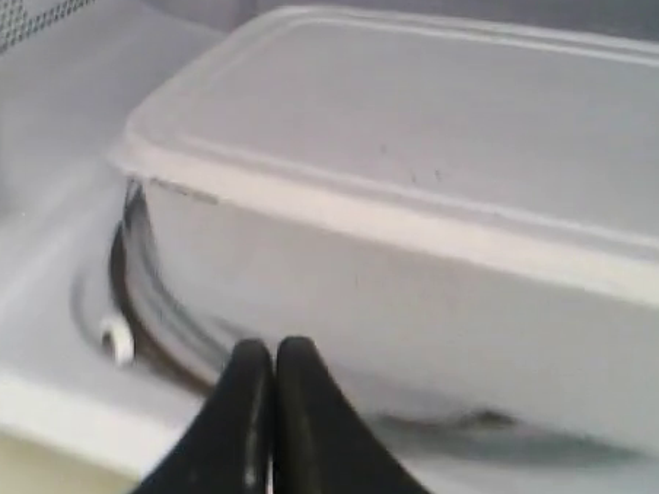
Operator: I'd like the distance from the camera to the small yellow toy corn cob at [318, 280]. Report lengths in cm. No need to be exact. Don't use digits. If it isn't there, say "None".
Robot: None
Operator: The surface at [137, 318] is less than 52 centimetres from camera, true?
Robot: Yes
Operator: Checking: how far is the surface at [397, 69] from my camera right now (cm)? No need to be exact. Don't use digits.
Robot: Twenty-two centimetres
